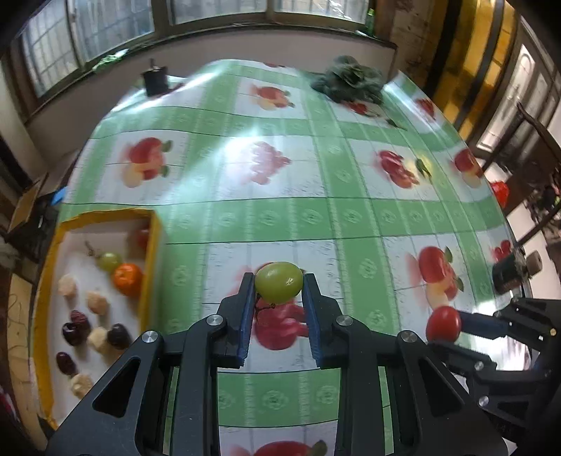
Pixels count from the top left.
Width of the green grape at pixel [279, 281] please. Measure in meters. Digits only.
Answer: 0.026
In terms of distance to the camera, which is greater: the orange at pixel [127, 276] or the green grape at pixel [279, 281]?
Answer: orange
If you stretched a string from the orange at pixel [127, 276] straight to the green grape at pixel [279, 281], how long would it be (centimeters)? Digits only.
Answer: 16.6
